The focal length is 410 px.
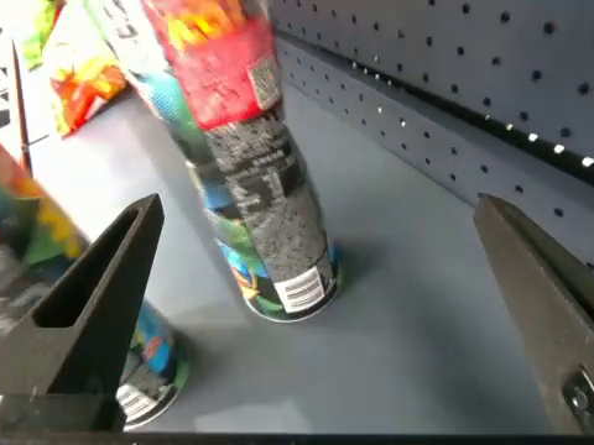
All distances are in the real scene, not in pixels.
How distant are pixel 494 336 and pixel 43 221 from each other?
23.1 cm

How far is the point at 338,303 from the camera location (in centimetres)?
26.2

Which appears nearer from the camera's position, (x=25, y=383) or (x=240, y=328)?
(x=25, y=383)

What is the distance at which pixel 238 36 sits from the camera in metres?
0.127

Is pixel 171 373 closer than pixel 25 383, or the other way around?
pixel 25 383

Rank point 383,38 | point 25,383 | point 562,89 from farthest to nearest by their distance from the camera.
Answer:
point 383,38 → point 562,89 → point 25,383

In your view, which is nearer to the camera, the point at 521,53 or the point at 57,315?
the point at 57,315

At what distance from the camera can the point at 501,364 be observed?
0.221 metres

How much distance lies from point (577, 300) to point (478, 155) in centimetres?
18.9

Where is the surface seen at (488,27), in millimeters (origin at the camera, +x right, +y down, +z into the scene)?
(107, -110, 230)

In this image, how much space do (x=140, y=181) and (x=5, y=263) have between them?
26.6cm

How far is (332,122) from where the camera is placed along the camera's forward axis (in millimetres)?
384

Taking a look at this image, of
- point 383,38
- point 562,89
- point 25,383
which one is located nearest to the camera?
point 25,383

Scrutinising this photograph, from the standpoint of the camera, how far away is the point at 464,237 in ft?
0.897

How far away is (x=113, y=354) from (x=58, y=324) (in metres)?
0.014

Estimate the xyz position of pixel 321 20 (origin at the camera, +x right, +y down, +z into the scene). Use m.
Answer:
(0.020, -0.176, 0.352)

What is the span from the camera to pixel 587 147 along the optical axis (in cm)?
21.8

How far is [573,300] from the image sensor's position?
0.081 m

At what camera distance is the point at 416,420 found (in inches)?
8.35

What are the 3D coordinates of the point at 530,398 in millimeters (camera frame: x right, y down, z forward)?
(119, 90, 209)

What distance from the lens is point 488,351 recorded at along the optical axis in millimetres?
226

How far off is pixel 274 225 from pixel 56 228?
8.9cm

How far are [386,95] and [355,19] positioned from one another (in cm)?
6.7
